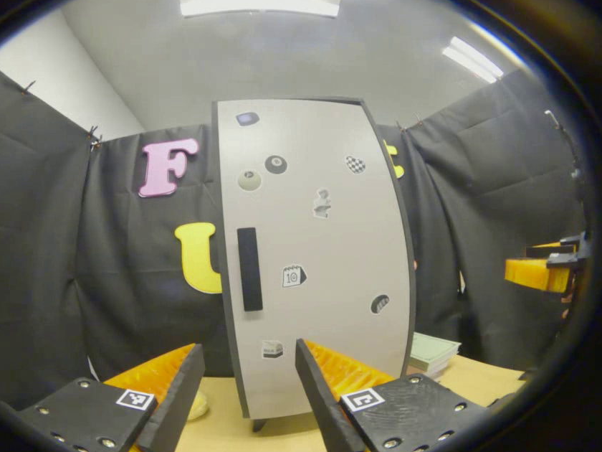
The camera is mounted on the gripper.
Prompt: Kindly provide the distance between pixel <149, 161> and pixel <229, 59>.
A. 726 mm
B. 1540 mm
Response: B. 1540 mm

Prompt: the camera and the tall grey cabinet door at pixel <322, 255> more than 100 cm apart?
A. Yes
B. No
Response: B. No

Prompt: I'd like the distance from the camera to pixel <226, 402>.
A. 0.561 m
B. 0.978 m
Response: A. 0.561 m

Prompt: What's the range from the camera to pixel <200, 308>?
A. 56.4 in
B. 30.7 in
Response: B. 30.7 in

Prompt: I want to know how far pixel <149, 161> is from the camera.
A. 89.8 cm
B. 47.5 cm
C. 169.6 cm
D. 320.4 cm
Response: A. 89.8 cm

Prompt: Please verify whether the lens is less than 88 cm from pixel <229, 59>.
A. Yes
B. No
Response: B. No

